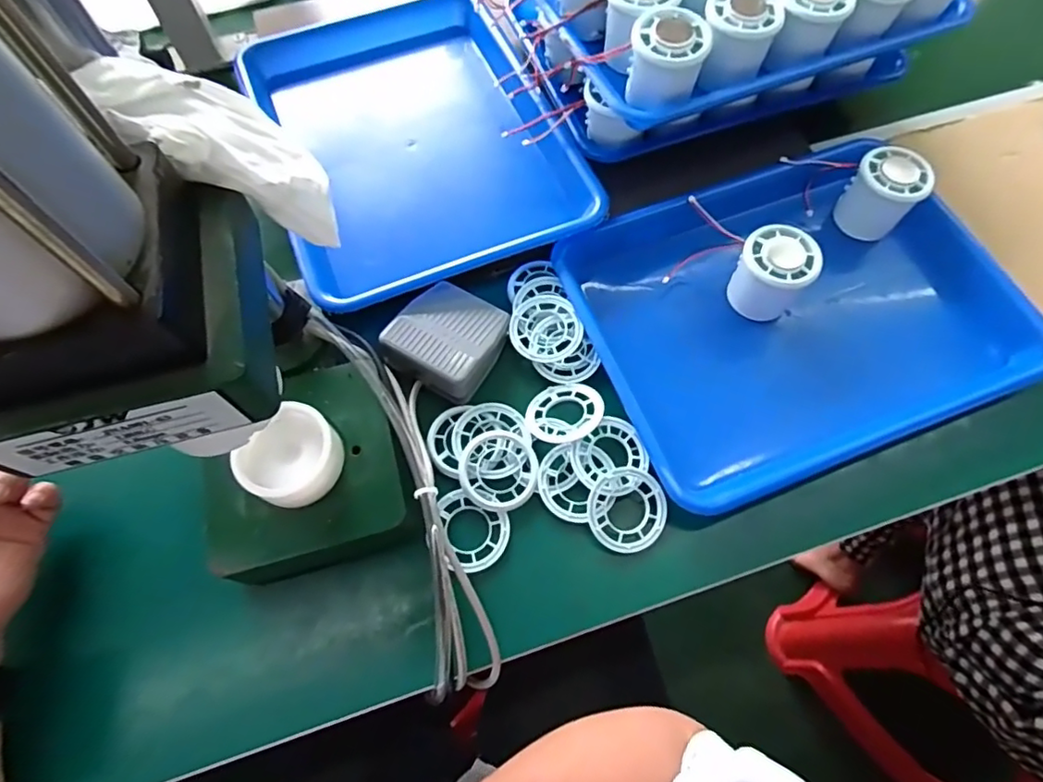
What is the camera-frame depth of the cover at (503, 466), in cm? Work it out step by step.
Edge pixels: (498, 429), (498, 512)
Actual span across the line of sight ≈ 5.9 cm
Span in pixels = 512 - 429 = 83 px
Focal length ≈ 580 px
Distance = focal length * actual span / span in pixels = 580 * 5.9 / 83 = 41.2 cm
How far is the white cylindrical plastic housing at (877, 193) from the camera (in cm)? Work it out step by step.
Edge pixels: (837, 227), (919, 154)
Actual span across the line of sight ≈ 9.2 cm
Span in pixels = sqrt((919 - 837)^2 + (227 - 154)^2) = 110 px
Distance = focal length * actual span / span in pixels = 580 * 9.2 / 110 = 48.5 cm
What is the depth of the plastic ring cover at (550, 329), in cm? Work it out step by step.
Edge pixels: (509, 328), (584, 328)
Actual span across the line of sight ≈ 5.9 cm
Span in pixels = 584 - 509 = 75 px
Distance = focal length * actual span / span in pixels = 580 * 5.9 / 75 = 45.6 cm
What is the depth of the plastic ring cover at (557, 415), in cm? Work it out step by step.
Edge pixels: (525, 414), (604, 414)
Actual span across the line of sight ≈ 5.9 cm
Span in pixels = 604 - 525 = 79 px
Distance = focal length * actual span / span in pixels = 580 * 5.9 / 79 = 43.3 cm
